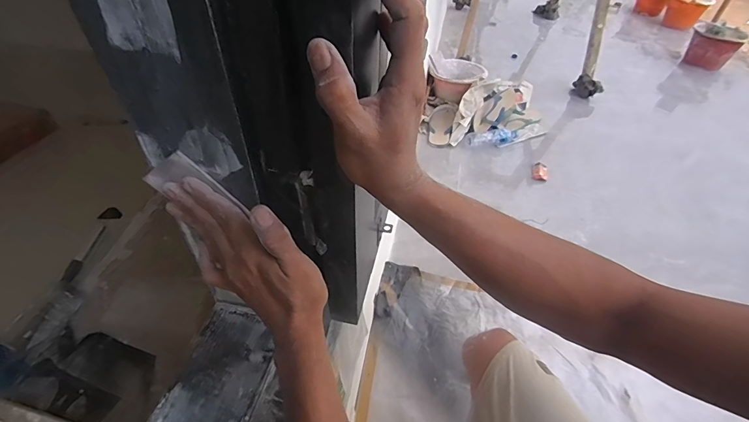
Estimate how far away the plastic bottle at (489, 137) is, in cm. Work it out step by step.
Edge pixels: (468, 136), (517, 136)
True span ≈ 20.4 cm
Apparent span = 517 − 468 = 49 px
Focal length ≈ 370 px
Distance from the camera = focal length × true span / apparent span = 370 × 20.4 / 49 = 154.0 cm
